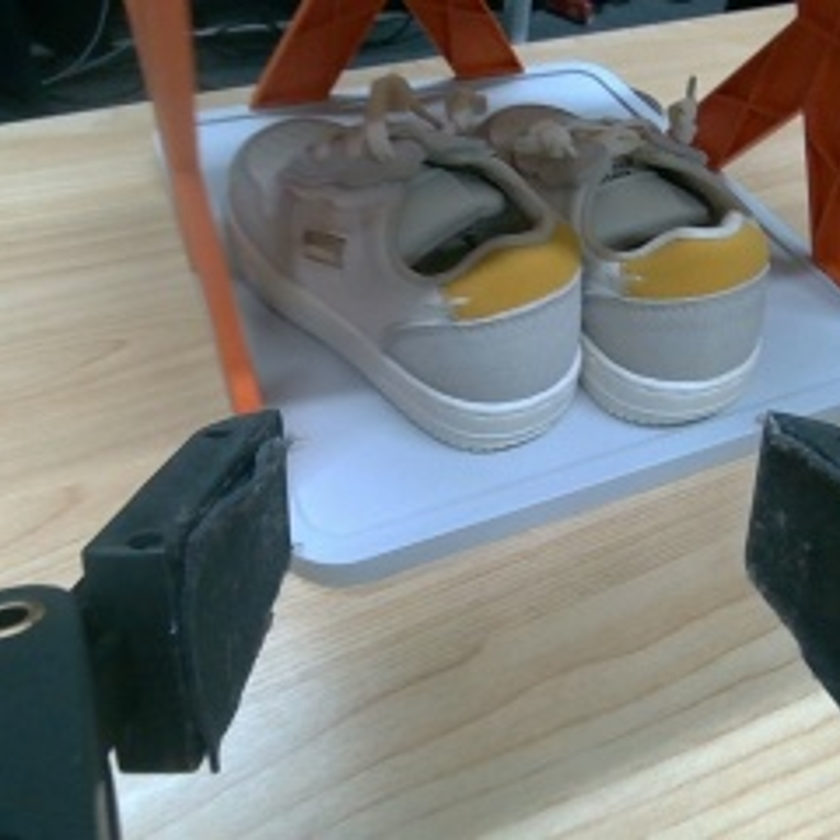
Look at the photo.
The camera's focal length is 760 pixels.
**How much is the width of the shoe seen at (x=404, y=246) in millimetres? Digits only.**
78

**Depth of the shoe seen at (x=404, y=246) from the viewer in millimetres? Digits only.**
214

